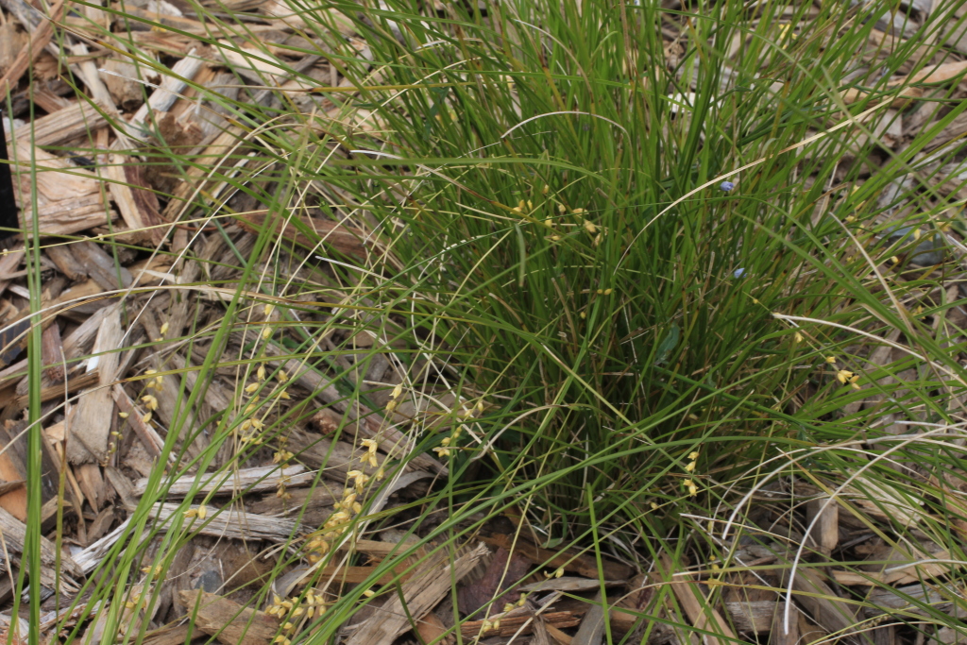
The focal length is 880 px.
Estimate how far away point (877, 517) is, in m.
0.419
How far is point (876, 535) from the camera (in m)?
0.418
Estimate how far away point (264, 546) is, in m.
0.421
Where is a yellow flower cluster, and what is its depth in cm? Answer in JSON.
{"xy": [344, 507], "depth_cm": 34.4}
